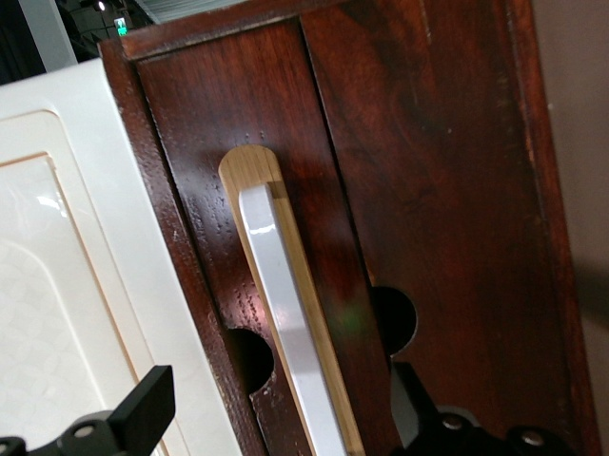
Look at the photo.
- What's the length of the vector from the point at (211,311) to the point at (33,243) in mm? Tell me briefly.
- Looks like 96 mm.
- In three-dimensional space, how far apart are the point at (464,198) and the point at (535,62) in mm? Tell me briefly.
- approx 74 mm
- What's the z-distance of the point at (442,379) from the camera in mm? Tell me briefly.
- 209 mm from the camera.
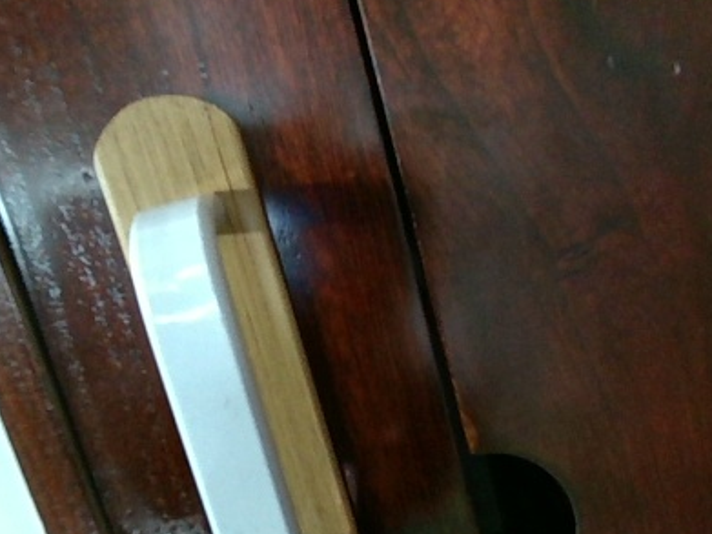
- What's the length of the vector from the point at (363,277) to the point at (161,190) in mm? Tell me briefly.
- Looks like 44 mm.
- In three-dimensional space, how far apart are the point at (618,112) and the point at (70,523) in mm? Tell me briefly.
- approx 147 mm
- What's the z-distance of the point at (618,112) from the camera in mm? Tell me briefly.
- 146 mm from the camera.
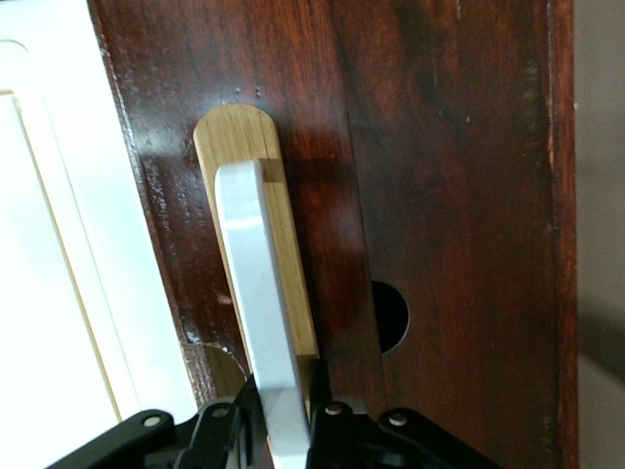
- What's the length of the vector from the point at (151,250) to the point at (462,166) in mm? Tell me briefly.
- Looks like 153 mm.
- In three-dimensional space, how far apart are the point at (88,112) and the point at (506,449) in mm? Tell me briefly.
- approx 278 mm
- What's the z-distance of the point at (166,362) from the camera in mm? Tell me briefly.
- 194 mm from the camera.
